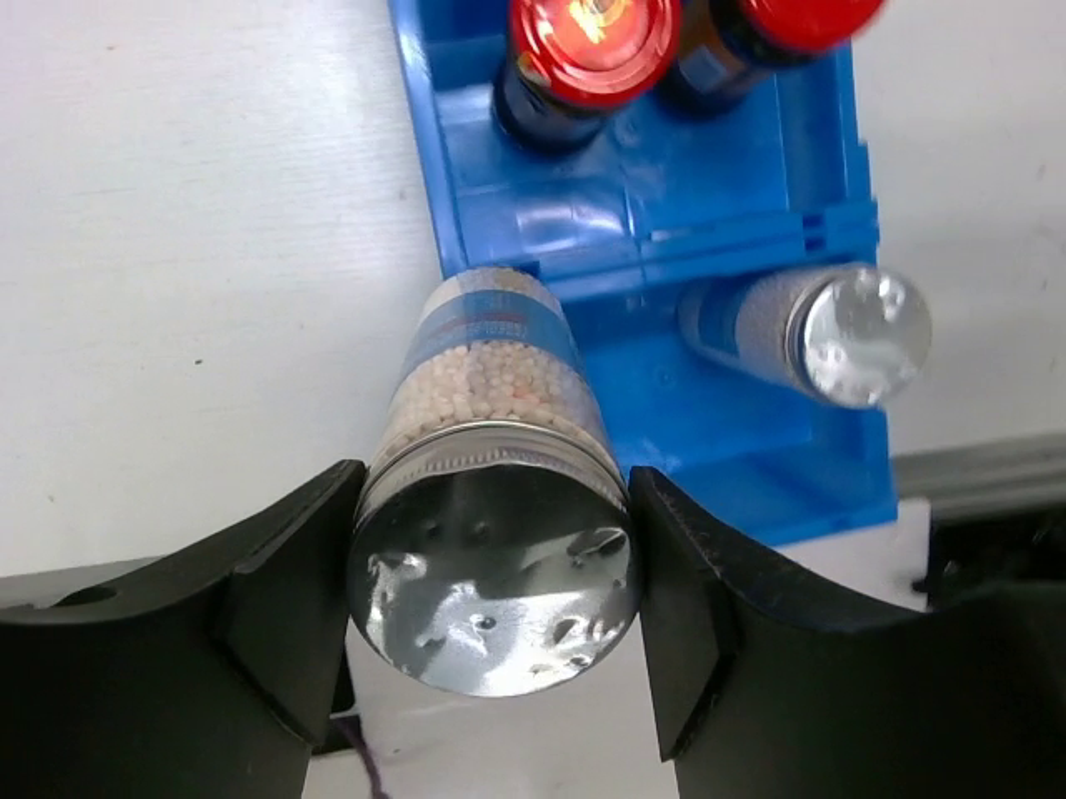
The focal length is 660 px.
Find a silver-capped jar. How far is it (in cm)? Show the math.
Location: (493, 583)
Edges: (368, 481), (622, 481)
Apparent size = 622 − 368 = 254 px
Real size ≈ 4.8 cm
Distance = focal length × real size / apparent size = 660 × 4.8 / 254 = 12.5 cm
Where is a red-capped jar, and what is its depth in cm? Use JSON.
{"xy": [583, 57], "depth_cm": 24.7}
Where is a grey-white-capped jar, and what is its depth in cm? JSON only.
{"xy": [841, 333], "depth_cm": 26.4}
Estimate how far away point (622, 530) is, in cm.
11.6
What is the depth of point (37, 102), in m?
0.35
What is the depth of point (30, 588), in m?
0.41
